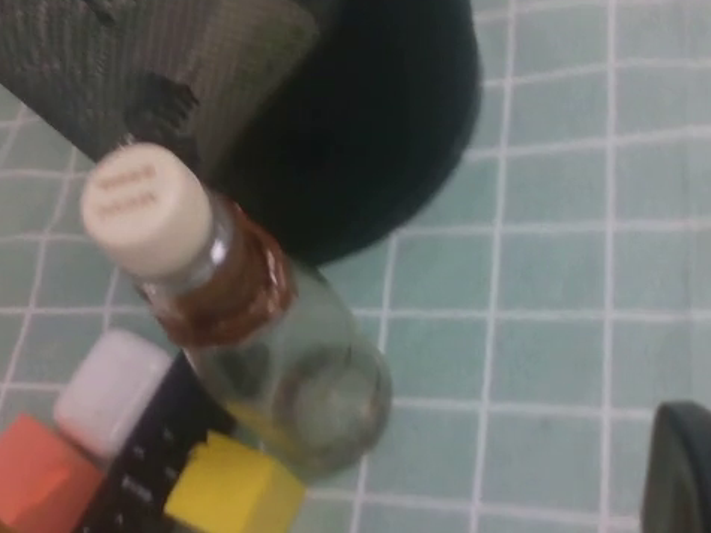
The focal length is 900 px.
Of point (238,396) and point (184,184), the camera is farther from point (238,396).
The straight-line distance between point (608,227) and point (33,445) is 29.4 centimeters.
Relative to the camera, point (687,330) sits at a depth of 41.3 centimeters.
The distance between the lens and point (335,478) is 42.0 centimeters.
The distance between the camera and point (692,94) comes out to 48.3 centimeters.
As far as I can tell, point (608,227) is 45.5 centimeters from the camera.
The depth of point (33,445) is 41.4 centimeters.
